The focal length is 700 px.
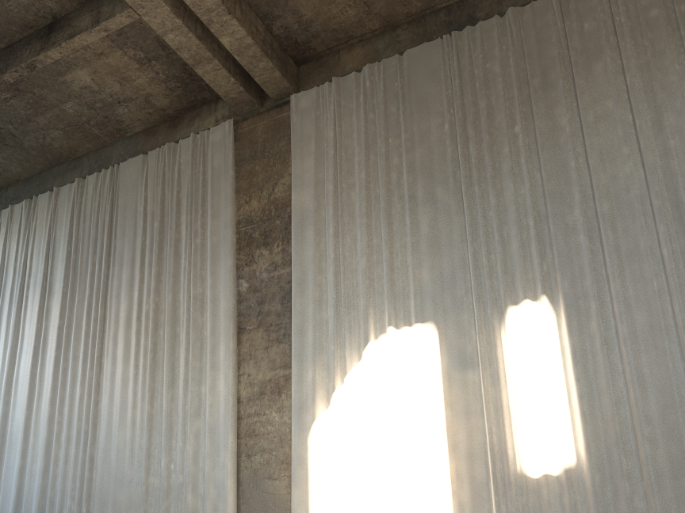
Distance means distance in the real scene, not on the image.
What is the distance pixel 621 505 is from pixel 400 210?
4.64 meters

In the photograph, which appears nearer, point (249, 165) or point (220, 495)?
point (220, 495)

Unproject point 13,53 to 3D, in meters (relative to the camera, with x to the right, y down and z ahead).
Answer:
(-4.98, -3.05, 11.00)

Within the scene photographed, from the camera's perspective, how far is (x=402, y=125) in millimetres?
10151

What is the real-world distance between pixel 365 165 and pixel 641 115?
3.55 m

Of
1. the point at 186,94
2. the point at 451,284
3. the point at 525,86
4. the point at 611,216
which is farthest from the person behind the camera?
the point at 186,94

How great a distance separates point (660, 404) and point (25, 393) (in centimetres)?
975

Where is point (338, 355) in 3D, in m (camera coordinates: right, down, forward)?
(-0.05, 1.30, 9.09)

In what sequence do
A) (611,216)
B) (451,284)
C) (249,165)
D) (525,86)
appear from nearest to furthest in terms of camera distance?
(611,216) → (451,284) → (525,86) → (249,165)

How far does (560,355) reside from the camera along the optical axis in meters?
7.86

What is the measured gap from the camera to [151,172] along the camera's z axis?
1226cm

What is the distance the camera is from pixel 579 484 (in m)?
7.19

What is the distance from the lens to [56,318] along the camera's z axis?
1191cm

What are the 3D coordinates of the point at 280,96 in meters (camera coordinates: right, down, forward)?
(-1.00, -2.53, 11.61)

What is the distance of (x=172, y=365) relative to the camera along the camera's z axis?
33.9ft

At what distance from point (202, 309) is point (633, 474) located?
6.39 metres

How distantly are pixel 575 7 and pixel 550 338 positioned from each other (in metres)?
4.48

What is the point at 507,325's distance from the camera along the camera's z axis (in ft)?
26.9

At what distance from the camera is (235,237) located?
10.9 m

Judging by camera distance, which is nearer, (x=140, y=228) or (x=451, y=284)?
(x=451, y=284)

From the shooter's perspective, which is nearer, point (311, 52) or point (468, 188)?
point (468, 188)

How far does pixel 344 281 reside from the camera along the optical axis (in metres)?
9.51

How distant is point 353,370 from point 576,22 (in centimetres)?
527
